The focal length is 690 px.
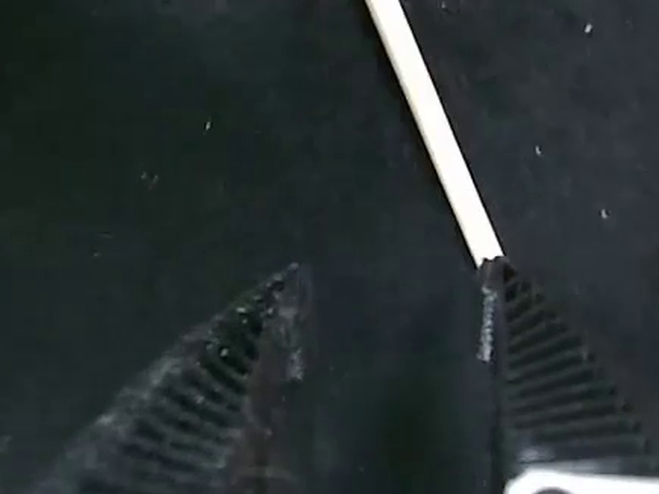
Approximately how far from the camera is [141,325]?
14.6cm

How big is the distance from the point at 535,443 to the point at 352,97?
2.96 inches

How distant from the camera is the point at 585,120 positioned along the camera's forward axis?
0.443 feet

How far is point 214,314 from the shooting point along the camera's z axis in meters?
0.145

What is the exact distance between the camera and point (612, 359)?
146 mm

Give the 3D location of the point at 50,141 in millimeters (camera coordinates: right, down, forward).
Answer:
(-55, -21, 139)

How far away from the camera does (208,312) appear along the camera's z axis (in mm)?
145

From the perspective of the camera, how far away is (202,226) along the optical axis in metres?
0.142

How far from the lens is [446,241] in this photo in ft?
0.463

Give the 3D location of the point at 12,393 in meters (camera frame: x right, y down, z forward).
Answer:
(-0.065, 0.030, 0.150)

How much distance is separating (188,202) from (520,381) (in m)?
0.075

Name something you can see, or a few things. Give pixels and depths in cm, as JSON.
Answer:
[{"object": "single chopstick", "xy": [406, 71], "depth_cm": 13.4}]

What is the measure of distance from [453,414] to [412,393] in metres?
0.010

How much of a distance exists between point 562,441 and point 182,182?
3.43 inches

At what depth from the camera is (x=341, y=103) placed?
0.445 ft
